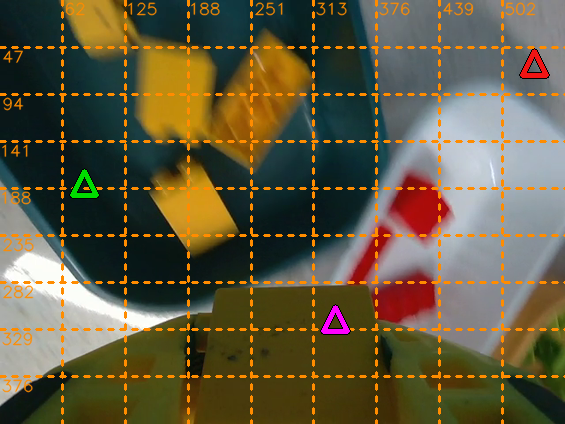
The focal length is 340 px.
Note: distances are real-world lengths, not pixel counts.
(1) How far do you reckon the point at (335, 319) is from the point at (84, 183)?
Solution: roughly 17.2 centimeters
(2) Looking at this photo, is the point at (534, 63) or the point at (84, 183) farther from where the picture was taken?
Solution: the point at (534, 63)
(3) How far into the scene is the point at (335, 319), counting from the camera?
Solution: roughly 7.5 centimeters
